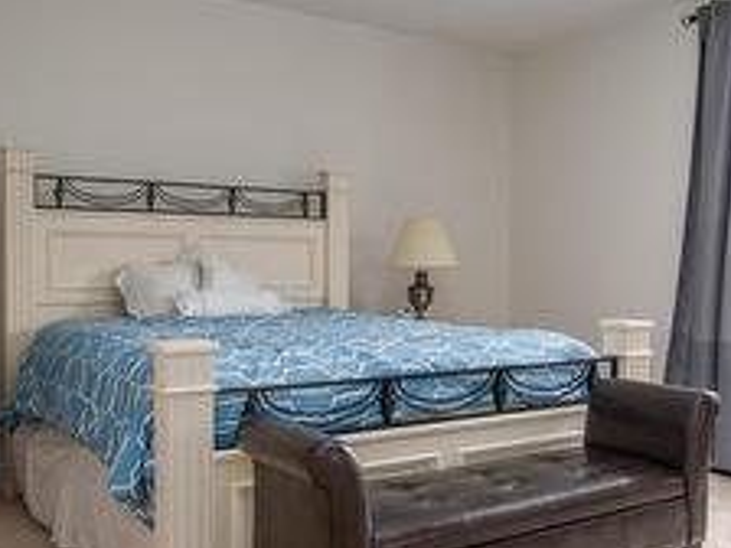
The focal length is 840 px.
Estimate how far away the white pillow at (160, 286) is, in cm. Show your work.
Opposite edges: (113, 286), (199, 282)
Real size ≈ 38.5 cm
Size in the image = sqrt((199 - 113)^2 + (286 - 282)^2) = 86 px
Depth = focal length * real size / size in the image = 840 * 38.5 / 86 = 376.0 cm
